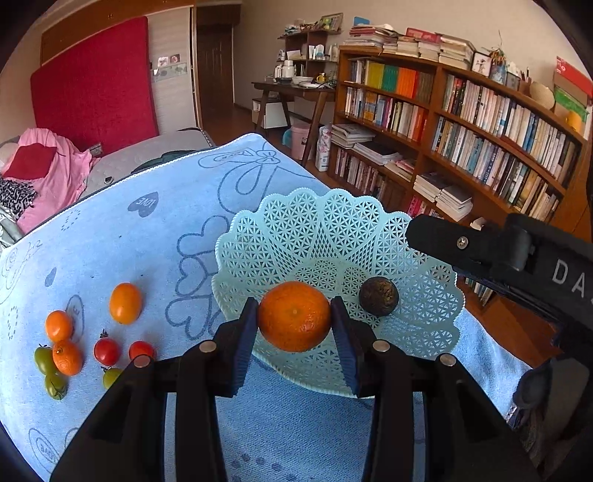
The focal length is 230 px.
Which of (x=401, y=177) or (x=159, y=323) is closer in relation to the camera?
(x=159, y=323)

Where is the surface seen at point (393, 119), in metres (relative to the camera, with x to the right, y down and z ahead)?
(0.628, -0.791, 1.194)

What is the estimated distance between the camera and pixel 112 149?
194.4 centimetres

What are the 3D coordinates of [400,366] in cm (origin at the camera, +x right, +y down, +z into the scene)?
(3.5, 4.0, 6.2)

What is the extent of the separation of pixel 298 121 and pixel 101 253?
8.462ft

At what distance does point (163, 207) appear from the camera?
12.25 inches

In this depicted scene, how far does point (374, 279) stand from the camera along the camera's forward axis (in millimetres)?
205

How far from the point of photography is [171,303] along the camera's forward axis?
0.669 ft

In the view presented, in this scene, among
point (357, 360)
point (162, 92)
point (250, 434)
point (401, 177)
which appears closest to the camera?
point (357, 360)

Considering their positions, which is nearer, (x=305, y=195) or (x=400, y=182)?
(x=305, y=195)

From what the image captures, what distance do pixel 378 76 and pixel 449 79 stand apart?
21.40 inches

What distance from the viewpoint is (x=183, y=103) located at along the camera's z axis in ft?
7.994

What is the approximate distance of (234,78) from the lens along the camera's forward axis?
398.8 cm

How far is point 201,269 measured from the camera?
0.236 meters

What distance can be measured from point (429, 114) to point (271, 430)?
4.406 ft

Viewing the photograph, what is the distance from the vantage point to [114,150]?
1973mm

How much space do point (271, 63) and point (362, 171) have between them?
2424 mm

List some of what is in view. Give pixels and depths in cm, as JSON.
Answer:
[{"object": "blue towel", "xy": [129, 245], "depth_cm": 25.5}, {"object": "dark brown round fruit", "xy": [378, 296], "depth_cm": 19.0}, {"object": "pale green lattice basket", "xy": [334, 230], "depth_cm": 25.9}, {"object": "bookshelf", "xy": [463, 122], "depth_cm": 75.8}]
